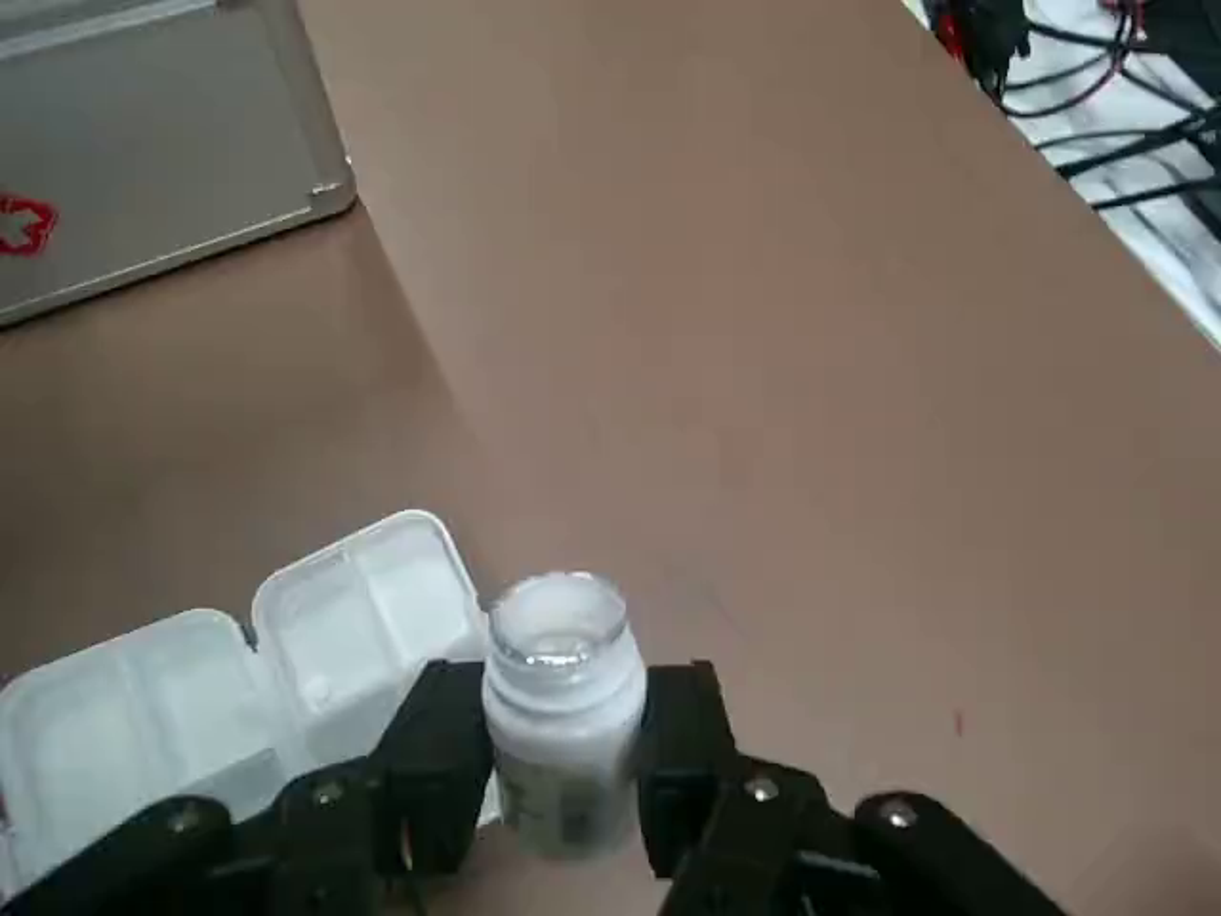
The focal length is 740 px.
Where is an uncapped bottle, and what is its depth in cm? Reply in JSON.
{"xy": [558, 697], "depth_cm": 11.5}
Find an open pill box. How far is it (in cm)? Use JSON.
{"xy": [287, 659], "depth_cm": 25.7}
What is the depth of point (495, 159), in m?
0.362
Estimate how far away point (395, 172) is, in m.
0.354
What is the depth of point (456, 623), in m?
0.263
